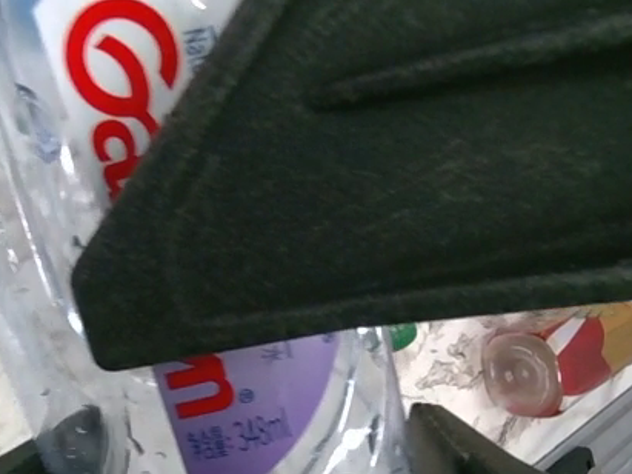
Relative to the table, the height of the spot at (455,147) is 29.8 centimetres.
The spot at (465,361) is 0.0 centimetres above the table.
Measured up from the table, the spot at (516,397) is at 2.3 centimetres.
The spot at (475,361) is 0.0 centimetres above the table.
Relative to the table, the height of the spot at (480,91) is 30.1 centimetres.
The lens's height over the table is 33.9 centimetres.
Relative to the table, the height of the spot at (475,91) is 30.1 centimetres.
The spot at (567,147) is 30.5 centimetres above the table.
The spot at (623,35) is 31.1 centimetres above the table.
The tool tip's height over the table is 21.3 centimetres.
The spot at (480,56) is 30.3 centimetres above the table.
